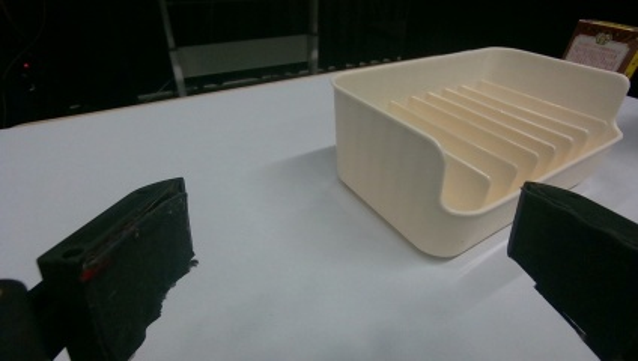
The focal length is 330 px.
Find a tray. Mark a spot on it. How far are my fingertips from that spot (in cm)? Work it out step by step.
Where the fingertips would meet: at (346, 202), depth ≈ 11.4 cm
Tray: at (407, 167), depth ≈ 20.3 cm
Forward = object depth − fingertip depth = 20.3 − 11.4 = 8.9 cm
Right of the fingertips ≈ 4.5 cm
Down from the fingertips ≈ -1.6 cm
Distance = √(forward² + right² + down²) = √(8.9² + 4.5² + (-1.6)²) = 10.1 cm
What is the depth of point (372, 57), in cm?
211.6
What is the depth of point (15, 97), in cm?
122.7
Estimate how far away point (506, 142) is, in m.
0.242
